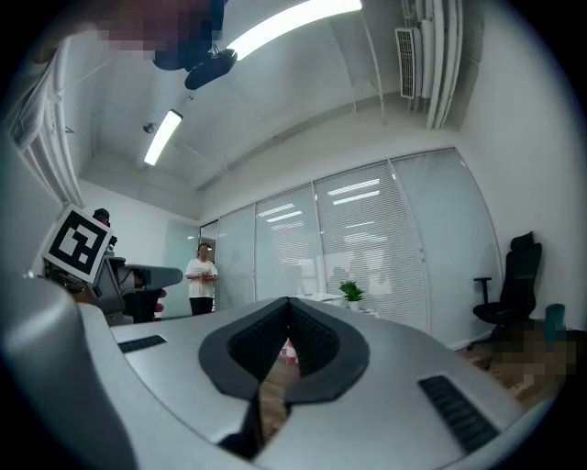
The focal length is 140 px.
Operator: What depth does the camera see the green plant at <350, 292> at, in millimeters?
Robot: 1214 millimeters
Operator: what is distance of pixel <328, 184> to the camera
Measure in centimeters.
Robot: 186.3 centimeters
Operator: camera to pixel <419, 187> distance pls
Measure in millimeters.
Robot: 1267 millimeters
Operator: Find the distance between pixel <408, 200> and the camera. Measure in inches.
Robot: 51.6 inches
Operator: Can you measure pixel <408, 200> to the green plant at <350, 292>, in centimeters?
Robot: 123.0 centimeters
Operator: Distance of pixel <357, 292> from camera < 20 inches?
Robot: No
